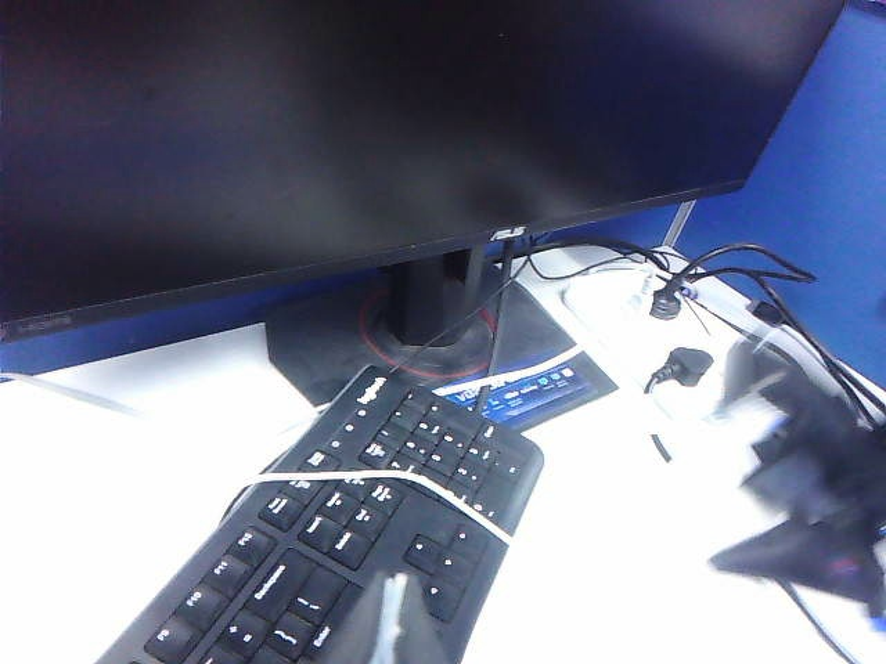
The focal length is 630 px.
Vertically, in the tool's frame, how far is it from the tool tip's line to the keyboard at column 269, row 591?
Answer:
down by 191 millimetres
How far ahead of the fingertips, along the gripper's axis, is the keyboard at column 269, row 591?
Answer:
approx. 152 millimetres
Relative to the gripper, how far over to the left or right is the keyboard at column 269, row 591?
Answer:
left by 87 millimetres
